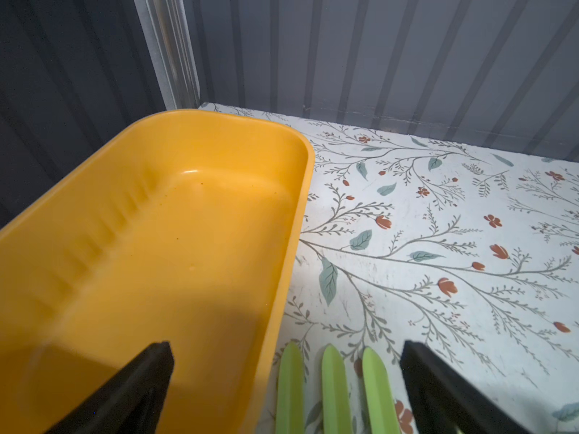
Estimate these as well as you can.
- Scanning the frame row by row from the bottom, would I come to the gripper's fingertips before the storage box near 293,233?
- yes
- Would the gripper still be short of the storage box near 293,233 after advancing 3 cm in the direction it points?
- yes
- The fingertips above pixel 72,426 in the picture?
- yes
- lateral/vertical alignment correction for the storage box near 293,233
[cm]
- right 0.7 cm / up 1.4 cm
